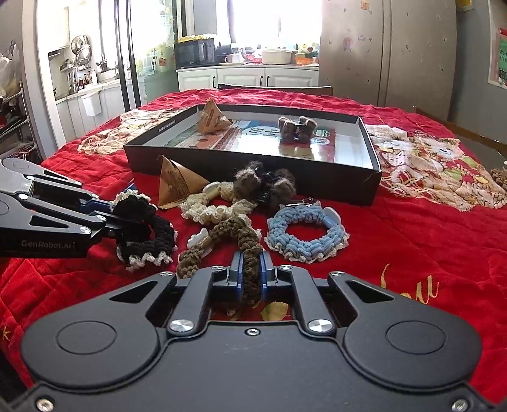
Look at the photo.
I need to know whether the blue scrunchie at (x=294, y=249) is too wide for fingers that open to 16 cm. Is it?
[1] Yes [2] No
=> [2] No
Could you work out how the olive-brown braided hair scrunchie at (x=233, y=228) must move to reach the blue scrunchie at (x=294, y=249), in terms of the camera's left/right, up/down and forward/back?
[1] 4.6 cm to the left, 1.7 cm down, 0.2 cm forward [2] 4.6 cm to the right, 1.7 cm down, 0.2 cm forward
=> [2] 4.6 cm to the right, 1.7 cm down, 0.2 cm forward
